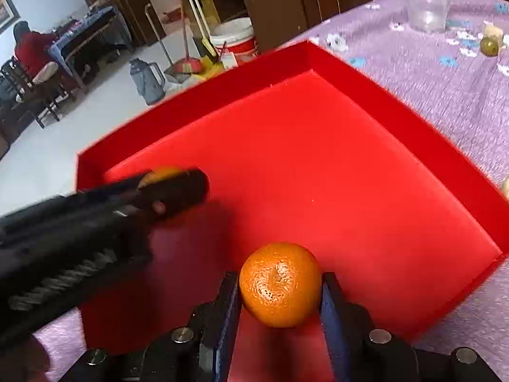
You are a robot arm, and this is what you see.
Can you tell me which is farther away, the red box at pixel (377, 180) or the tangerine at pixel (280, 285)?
red box
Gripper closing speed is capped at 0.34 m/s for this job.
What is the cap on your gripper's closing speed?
0.34 m/s
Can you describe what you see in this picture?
A black gripper is holding an orange citrus fruit over a red box on a cloth-covered table, with a person seated at another table and cleaning tools in the background.
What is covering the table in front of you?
A purple floral tablecloth
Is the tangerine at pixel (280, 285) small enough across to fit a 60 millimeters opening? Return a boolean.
True
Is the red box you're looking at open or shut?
Open
